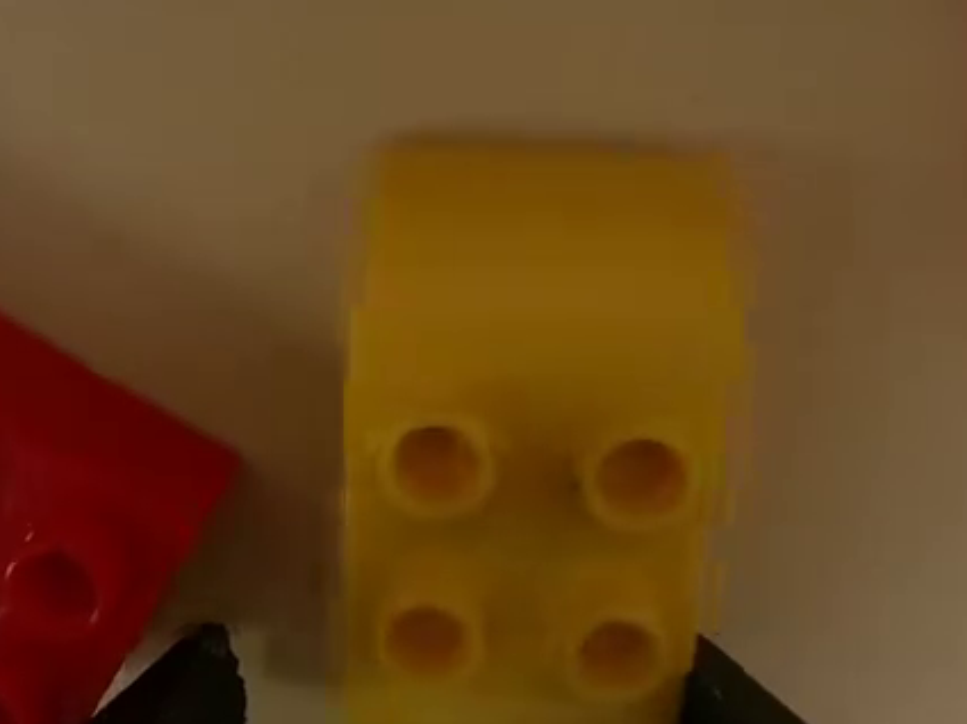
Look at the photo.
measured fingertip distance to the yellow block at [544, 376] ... 0.041 m
